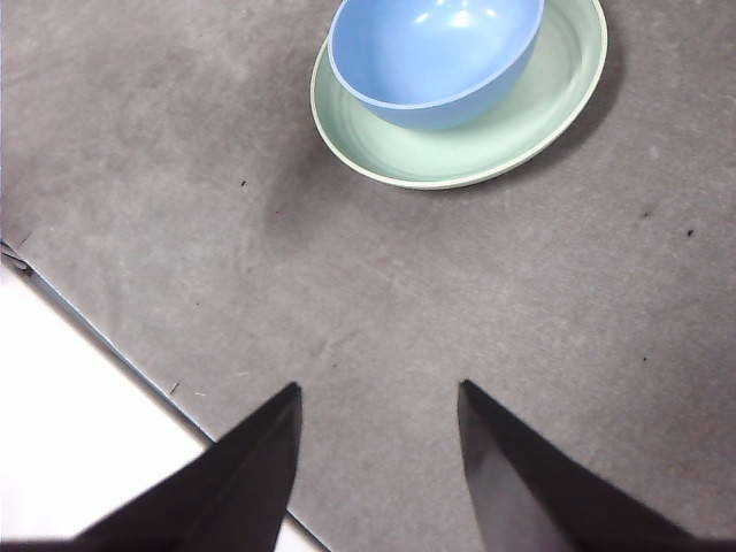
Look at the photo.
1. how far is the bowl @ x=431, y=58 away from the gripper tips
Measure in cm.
31.5
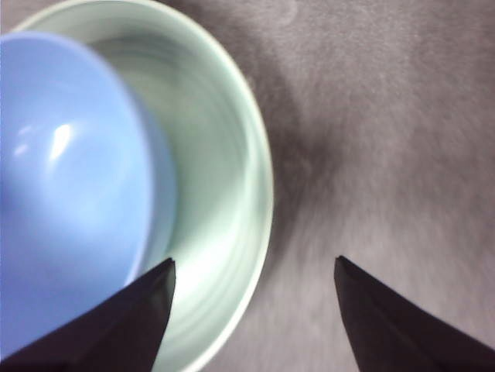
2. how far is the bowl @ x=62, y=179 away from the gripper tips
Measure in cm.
14.4
